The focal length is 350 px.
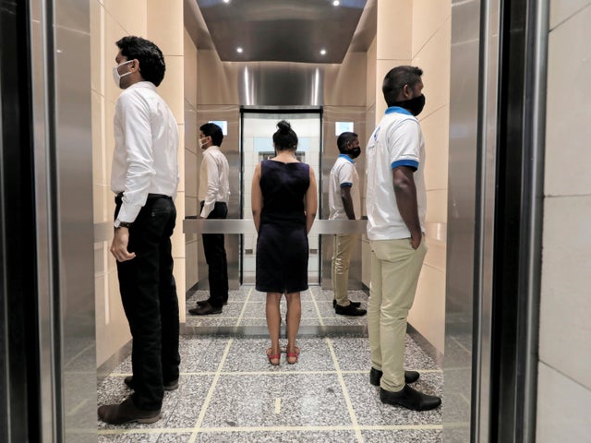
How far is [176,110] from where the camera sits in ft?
9.17

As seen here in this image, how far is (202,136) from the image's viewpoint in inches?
117

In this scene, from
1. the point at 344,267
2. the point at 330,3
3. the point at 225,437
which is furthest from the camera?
the point at 344,267

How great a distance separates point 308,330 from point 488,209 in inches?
91.4

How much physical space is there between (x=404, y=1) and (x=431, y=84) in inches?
34.7

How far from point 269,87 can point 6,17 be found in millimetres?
2454

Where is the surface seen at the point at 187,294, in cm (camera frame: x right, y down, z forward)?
(-93, 63, 296)

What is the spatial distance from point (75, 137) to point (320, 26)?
2.34 metres

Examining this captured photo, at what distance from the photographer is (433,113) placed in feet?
8.28

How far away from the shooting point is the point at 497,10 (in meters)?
0.91

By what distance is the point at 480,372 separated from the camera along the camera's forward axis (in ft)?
3.18

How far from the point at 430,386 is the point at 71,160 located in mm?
2171

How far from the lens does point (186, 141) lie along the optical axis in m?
2.84

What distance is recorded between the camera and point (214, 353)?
2.59 metres

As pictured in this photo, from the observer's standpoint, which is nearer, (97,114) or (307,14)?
(97,114)

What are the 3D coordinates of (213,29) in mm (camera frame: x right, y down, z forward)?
(-667, -1568, 2808)

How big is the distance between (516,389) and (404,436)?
2.97ft

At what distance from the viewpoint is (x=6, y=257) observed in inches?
34.2

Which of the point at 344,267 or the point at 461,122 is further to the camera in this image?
the point at 344,267

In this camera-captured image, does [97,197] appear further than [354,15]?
No

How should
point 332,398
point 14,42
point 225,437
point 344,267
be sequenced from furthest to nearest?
point 344,267, point 332,398, point 225,437, point 14,42

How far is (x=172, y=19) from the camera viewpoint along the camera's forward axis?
2.74 m

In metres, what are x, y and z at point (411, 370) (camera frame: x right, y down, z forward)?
(0.76, 0.98, 2.29)
